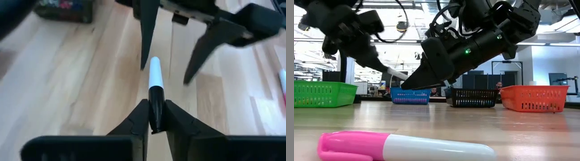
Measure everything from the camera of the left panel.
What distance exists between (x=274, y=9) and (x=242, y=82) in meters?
0.292

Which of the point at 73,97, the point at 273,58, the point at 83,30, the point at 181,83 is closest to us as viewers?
the point at 73,97

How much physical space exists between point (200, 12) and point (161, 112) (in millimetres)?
131

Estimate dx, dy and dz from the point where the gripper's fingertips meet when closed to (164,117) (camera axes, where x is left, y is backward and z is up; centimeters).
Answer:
(-0.3, 1.5, -0.4)

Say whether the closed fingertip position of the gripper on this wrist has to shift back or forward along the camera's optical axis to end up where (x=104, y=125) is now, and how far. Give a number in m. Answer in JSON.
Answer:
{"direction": "forward", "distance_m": 0.066}

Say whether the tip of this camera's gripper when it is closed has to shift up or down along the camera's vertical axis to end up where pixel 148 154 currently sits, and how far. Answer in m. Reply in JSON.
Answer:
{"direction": "down", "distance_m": 0.065}

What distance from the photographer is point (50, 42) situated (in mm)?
221

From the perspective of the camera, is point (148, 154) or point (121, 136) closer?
point (121, 136)

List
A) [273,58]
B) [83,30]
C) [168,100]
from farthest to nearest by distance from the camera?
[273,58], [83,30], [168,100]

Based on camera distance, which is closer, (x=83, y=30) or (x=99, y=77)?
(x=99, y=77)

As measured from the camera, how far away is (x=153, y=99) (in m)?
0.102

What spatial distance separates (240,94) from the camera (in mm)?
228

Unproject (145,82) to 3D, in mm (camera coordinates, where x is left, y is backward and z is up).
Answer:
(-3, -213, -1)

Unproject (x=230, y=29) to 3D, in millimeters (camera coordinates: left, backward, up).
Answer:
(-87, -144, 53)

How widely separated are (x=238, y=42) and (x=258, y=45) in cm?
15.4

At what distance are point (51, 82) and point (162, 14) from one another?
9.29 inches

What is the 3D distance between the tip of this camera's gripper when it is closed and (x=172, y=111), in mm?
25

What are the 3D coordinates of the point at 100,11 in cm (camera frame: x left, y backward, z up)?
(8.2, -27.0, 13.1)

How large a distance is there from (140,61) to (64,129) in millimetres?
138

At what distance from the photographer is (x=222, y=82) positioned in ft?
0.770

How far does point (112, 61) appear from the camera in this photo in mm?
222

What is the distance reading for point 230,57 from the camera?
0.266 meters

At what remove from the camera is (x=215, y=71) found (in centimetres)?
24.3

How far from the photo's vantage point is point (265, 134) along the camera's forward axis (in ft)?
0.664

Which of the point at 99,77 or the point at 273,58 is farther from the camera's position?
the point at 273,58

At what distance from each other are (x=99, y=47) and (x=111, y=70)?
0.048 metres

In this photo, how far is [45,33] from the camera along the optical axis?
0.745 ft
